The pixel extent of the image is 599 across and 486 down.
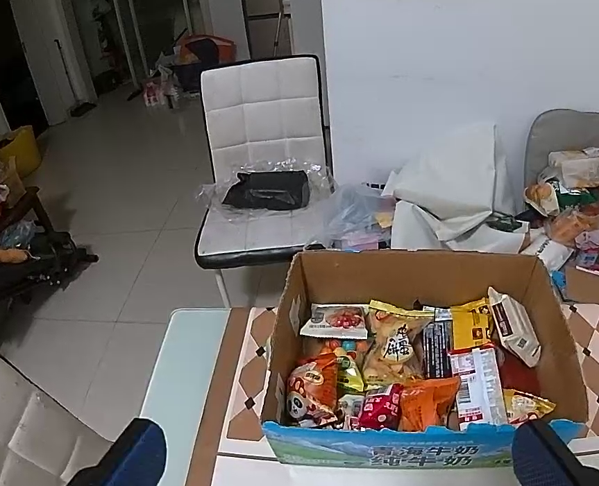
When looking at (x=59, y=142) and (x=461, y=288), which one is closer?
(x=461, y=288)

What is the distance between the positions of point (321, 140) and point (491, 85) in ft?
1.910

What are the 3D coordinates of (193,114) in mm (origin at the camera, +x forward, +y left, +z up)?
(3201, 836, 1027)

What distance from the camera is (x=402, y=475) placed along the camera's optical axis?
0.415 m

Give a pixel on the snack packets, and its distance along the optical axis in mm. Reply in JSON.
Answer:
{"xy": [404, 374], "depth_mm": 490}

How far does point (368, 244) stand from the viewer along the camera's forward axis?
110.1 cm

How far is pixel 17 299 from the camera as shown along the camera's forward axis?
5.949 ft

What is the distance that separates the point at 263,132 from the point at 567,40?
3.261 feet

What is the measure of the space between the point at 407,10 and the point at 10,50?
4.189 m

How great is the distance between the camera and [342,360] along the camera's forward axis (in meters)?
0.504

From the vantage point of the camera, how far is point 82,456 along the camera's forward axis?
2.176 ft

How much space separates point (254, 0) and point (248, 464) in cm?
374.7

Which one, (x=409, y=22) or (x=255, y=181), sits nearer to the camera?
(x=409, y=22)

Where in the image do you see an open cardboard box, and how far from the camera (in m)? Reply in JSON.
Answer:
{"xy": [567, 353], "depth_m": 0.400}

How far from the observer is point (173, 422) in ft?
1.666

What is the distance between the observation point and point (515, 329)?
0.471 m

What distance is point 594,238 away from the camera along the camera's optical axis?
93.7 centimetres

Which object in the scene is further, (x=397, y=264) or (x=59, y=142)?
(x=59, y=142)

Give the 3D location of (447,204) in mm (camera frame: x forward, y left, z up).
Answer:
(1112, -398, 110)
